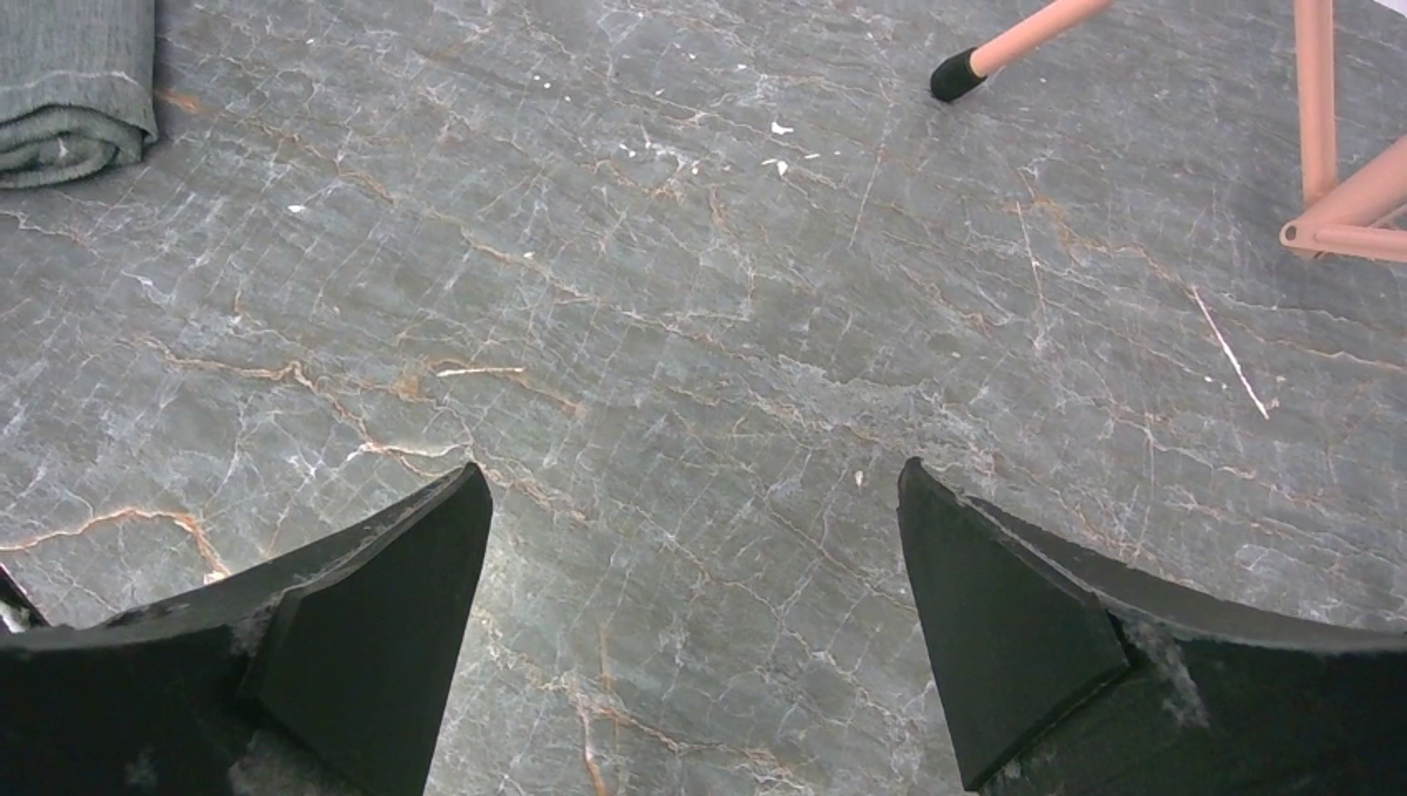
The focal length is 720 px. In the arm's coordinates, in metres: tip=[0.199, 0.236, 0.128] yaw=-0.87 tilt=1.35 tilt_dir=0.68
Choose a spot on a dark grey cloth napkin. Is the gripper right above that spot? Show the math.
Dark grey cloth napkin: pixel (75, 42)
Where the gripper would land: (669, 597)
Gap right in the picture ≈ -0.263 m
Gap up in the picture ≈ 0.227 m
Picture right, in the arm's axes = (cos(yaw), sin(yaw)) = (cos(-0.87), sin(-0.87)) = (0.645, -0.764)
Picture up, in the arm's axes = (-sin(yaw), cos(yaw)) = (0.764, 0.645)
Move = gap right × picture right + gap up × picture up = -0.263 × (0.645, -0.764) + 0.227 × (0.764, 0.645) = (0.004, 0.347) m
New position = tip + move = (0.199, 0.236) + (0.004, 0.347) = (0.203, 0.583) m
Distance to move = √(0.004² + 0.347²) = 0.347 m
Lined up (within 0.02 m)? 0.347 ≥ 0.02, so no
